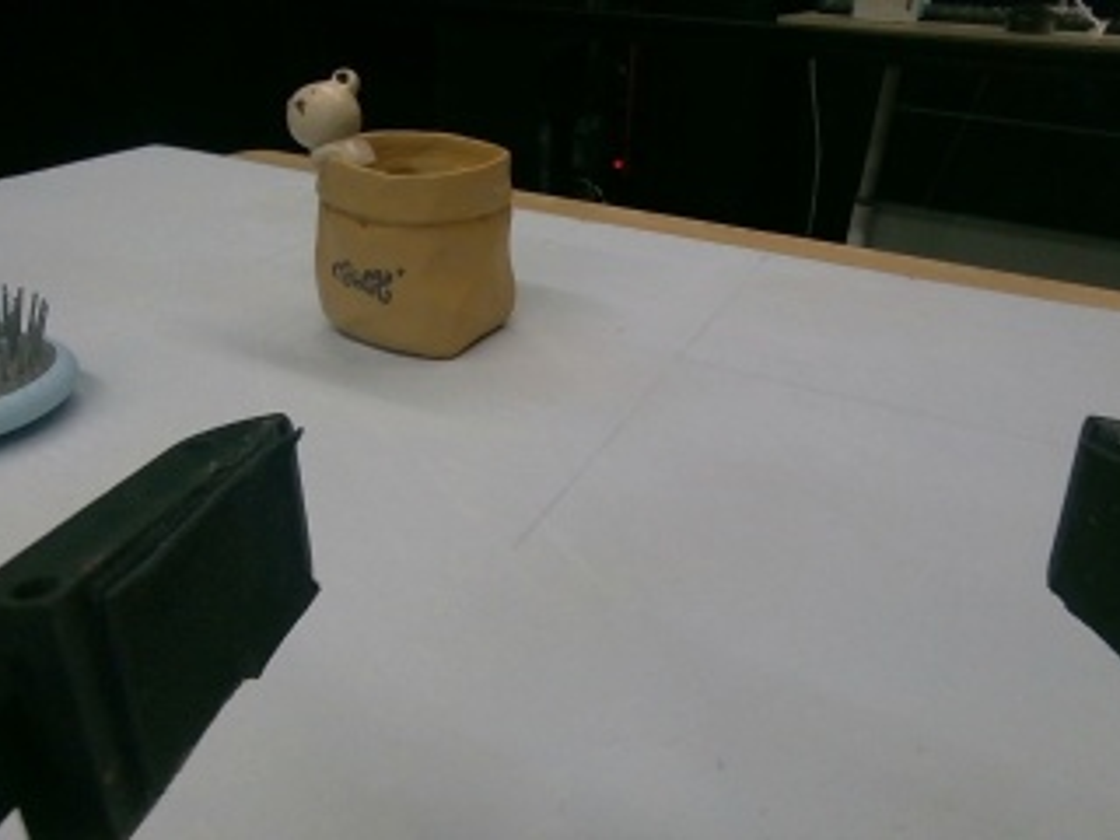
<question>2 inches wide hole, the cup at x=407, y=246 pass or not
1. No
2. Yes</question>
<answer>1</answer>
